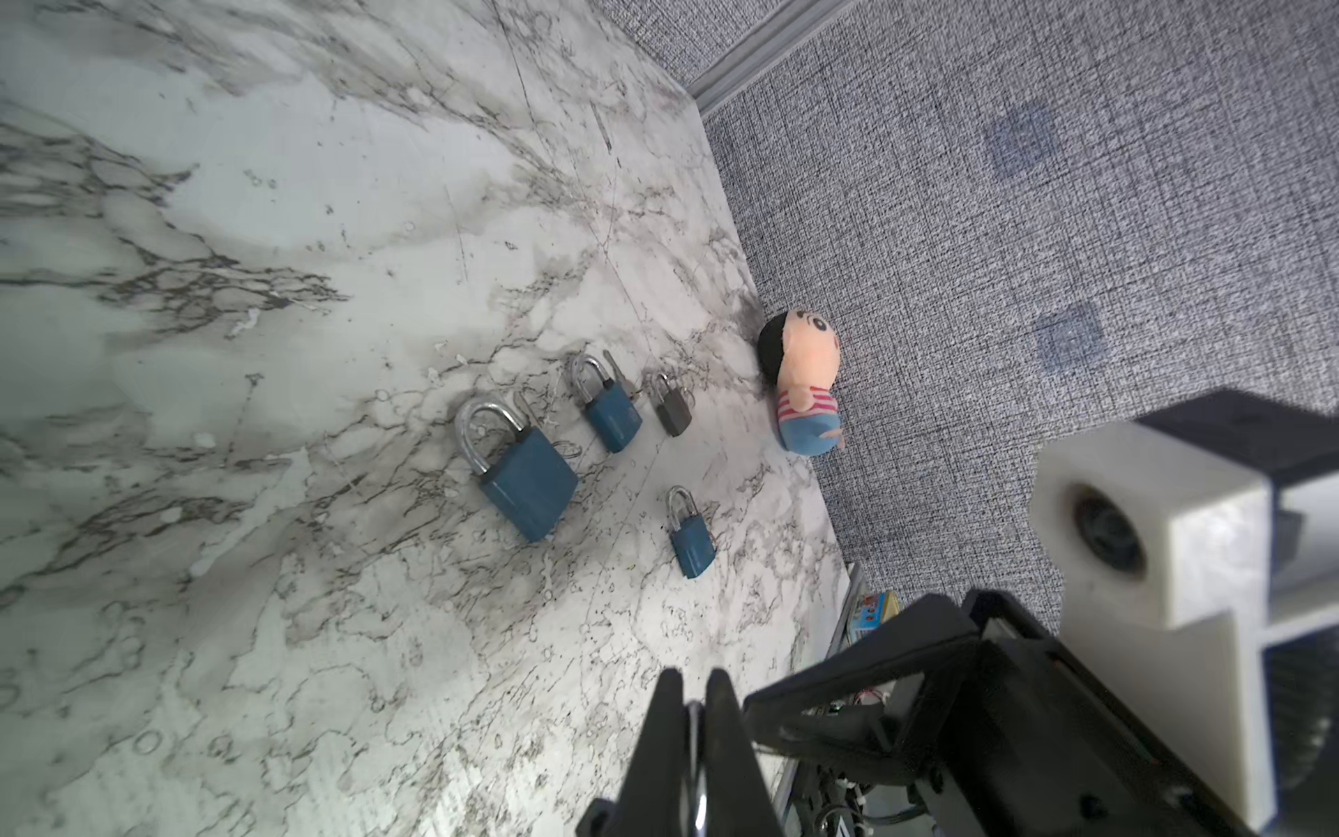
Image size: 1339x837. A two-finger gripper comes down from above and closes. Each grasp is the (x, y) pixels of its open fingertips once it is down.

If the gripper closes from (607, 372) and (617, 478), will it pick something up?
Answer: No

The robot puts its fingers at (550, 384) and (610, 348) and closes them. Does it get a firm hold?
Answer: No

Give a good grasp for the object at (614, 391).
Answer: [[561, 351], [633, 444]]

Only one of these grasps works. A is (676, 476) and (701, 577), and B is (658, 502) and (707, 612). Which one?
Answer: A

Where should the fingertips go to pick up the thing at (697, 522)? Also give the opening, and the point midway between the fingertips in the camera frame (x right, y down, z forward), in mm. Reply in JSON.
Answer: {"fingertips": [[669, 474], [694, 589]], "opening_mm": 83, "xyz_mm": [-6, 73, 359]}

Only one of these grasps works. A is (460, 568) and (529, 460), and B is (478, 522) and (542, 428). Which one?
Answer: B

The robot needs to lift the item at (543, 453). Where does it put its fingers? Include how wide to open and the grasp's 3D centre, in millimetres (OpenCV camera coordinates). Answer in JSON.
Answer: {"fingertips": [[469, 511], [538, 423]], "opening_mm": 65, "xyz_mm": [-95, 17, 244]}

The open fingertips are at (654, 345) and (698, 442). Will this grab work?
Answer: No

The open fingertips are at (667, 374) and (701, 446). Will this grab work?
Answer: No

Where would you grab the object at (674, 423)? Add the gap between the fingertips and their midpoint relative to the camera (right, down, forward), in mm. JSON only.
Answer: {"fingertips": [[641, 355], [690, 454]], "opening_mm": 89, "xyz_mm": [-19, -18, 390]}

